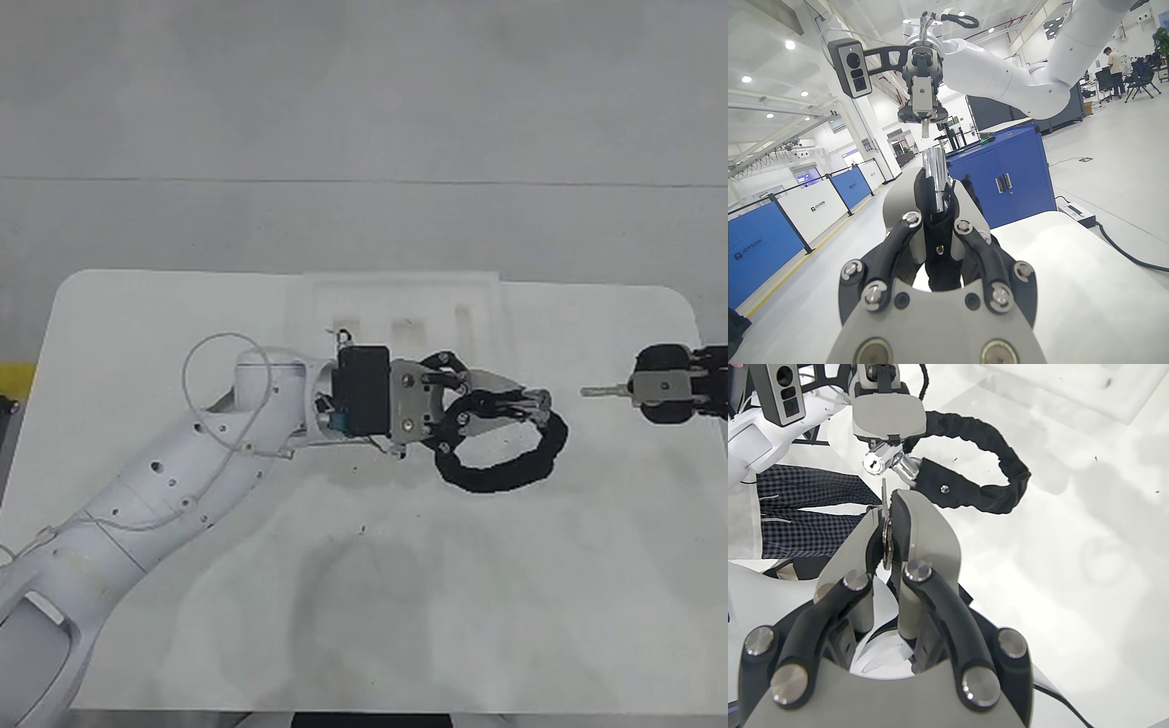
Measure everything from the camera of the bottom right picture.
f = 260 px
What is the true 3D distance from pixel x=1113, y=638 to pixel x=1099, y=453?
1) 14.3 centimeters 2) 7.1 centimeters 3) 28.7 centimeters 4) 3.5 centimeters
3) 28.7 centimeters
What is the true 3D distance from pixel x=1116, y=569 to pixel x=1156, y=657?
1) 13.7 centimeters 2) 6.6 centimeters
1) 13.7 centimeters
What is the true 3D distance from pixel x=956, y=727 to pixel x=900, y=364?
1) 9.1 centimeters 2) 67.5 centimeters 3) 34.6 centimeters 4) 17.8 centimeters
2) 67.5 centimeters
